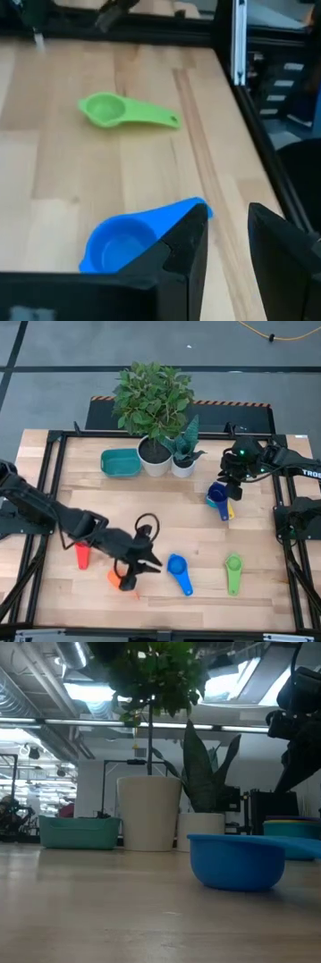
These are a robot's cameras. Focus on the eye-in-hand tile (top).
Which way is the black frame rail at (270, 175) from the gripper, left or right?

Right

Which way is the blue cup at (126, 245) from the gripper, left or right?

Left

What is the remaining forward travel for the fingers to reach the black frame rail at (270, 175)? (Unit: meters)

0.272 m

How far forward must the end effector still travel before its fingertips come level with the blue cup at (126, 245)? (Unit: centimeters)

14.8 cm

